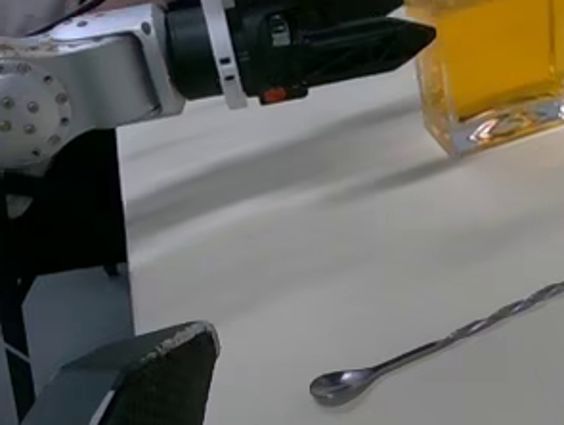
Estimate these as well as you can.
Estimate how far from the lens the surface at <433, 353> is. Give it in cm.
Close to 32.3 cm.
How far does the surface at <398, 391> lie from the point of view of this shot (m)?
That's 0.310 m.
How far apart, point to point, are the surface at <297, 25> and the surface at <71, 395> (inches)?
Somewhere around 14.1 in.
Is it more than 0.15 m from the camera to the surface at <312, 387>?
Yes.
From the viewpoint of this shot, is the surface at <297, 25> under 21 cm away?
No.
